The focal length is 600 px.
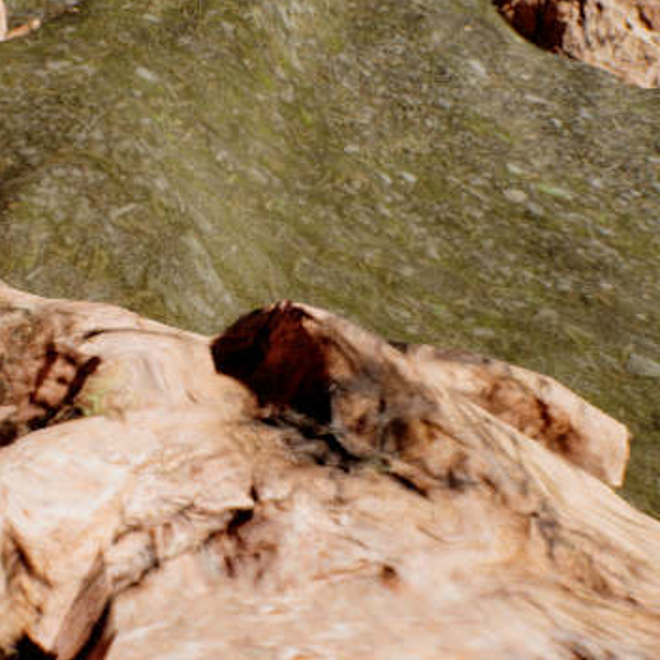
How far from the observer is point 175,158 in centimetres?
2302

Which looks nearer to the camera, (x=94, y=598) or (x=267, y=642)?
(x=267, y=642)

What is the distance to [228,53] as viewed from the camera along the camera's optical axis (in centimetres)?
3277

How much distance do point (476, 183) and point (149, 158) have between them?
62.2 ft

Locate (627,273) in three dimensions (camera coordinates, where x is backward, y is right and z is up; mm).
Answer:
(-28964, 12867, 2609)

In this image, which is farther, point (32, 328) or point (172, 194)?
point (172, 194)

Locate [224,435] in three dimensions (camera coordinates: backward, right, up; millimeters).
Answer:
(-13895, -2512, -2423)

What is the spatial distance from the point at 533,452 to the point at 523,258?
14030mm

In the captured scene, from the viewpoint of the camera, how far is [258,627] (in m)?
8.32

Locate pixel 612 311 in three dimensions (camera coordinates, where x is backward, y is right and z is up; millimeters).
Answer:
(-26289, 11080, 853)

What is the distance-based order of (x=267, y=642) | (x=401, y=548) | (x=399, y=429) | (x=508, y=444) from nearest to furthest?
(x=267, y=642)
(x=401, y=548)
(x=399, y=429)
(x=508, y=444)

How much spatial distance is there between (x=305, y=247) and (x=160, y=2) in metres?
20.9

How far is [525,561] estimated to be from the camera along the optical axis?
11.8 meters

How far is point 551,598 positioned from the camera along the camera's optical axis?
1052cm

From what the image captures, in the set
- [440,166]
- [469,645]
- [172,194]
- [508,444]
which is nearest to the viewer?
[469,645]

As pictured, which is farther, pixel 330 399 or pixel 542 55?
pixel 542 55

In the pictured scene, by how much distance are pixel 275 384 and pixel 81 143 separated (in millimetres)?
12510

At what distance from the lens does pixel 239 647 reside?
7.38 m

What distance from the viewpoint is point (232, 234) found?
21797mm

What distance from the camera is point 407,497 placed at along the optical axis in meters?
12.9

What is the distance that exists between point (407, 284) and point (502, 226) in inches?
337

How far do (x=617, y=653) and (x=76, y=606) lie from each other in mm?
7549

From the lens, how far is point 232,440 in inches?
540
